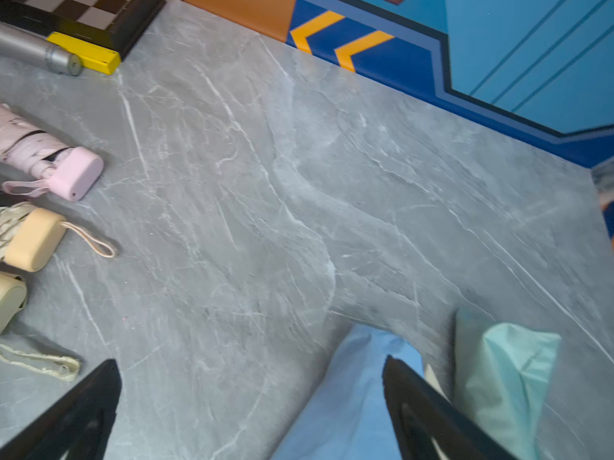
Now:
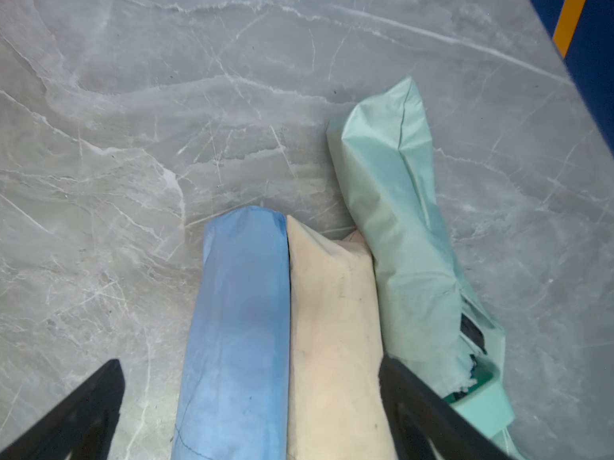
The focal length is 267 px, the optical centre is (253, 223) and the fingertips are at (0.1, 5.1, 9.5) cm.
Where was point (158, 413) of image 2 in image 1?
[248, 442]
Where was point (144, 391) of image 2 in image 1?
[246, 415]
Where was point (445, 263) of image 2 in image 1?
out of view
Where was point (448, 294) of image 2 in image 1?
out of view
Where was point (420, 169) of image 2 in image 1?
[533, 399]
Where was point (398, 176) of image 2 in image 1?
[518, 393]
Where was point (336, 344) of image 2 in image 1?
out of view
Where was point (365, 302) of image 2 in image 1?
out of view
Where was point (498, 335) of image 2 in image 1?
out of view
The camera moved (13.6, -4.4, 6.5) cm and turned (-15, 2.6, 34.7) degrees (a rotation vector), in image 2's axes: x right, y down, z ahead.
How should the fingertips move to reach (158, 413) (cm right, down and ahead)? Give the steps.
Same point in image 1: (248, 442)
Lens distortion: small
With the camera's turn undone = (248, 442) rotated by (15, -2.6, -34.7) degrees = (326, 320)
Parallax in x = 326 − 158 = 168 px
Pixels from centre = 326 − 253 = 73 px
Depth = (focal length × move right − pixels from centre × move ahead) ÷ parallax = (267 × 13.6 − 73 × 6.5) ÷ 168 = (3631.2 − 474.5) ÷ 168 = 3156.7 ÷ 168 = 18.8 cm
Right of the camera ≈ -6.7 cm
Down from the camera ≈ 12.5 cm
From the fingertips = (right, down, depth) − fingertips = (-6.7, 12.5, 18.8) − (0.1, 5.1, 9.5) = (-6.8, 7.4, 9.3) cm
Between the fingers? no
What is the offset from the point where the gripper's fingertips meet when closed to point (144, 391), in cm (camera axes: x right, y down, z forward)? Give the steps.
Same point in image 1: (246, 415)
Lens distortion: small
With the camera's turn undone = (246, 415) rotated by (15, -2.6, -34.7) degrees = (313, 305)
Parallax in x = 313 − 144 = 169 px
Pixels from centre = 313 − 253 = 60 px
Depth = (focal length × move right − pixels from centre × move ahead) ÷ parallax = (267 × 13.6 − 60 × 6.5) ÷ 169 = (3631.2 − 390) ÷ 169 = 3241.2 ÷ 169 = 19.2 cm
Right of the camera ≈ -7.9 cm
Down from the camera ≈ 11.3 cm
From the fingertips = (right, down, depth) − fingertips = (-7.9, 11.3, 19.2) − (0.1, 5.1, 9.5) = (-8.0, 6.2, 9.7) cm
Between the fingers? no
